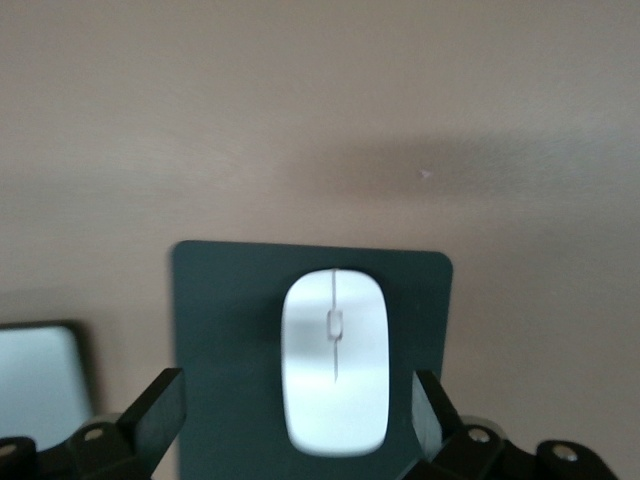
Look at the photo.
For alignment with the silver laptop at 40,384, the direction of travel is left.
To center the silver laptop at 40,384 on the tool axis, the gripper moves 6.2 inches to the left and 1.1 inches down.
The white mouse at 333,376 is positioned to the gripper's right.
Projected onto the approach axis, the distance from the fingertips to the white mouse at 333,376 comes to 1.8 inches.
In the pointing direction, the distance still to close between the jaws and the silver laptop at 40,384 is 2.5 inches.
